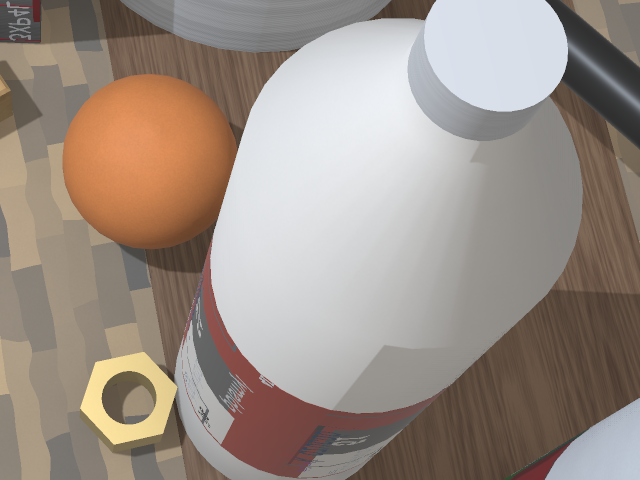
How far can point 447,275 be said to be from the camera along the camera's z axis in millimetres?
355

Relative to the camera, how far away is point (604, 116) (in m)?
0.548

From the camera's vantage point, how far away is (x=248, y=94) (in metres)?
0.639

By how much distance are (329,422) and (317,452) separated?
0.047 meters

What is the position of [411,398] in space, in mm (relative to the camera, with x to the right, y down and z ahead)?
(26, 45, 434)

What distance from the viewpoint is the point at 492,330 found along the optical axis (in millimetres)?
374

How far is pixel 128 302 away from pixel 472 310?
10.35 inches

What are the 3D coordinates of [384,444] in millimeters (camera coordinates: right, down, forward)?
(22, 71, 532)

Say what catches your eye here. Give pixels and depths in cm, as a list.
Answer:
- nut (138, 374): 58.0 cm

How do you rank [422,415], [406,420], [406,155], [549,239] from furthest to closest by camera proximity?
[422,415] > [406,420] > [549,239] > [406,155]

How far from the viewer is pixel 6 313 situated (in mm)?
595

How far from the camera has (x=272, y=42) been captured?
63.7cm

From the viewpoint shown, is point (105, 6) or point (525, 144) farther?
point (105, 6)

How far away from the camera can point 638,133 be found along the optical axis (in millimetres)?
538

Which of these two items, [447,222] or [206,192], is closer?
[447,222]

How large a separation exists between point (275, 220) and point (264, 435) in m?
0.151

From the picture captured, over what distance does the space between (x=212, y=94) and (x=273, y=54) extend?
0.032m

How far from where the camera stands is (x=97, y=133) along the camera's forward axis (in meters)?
0.559
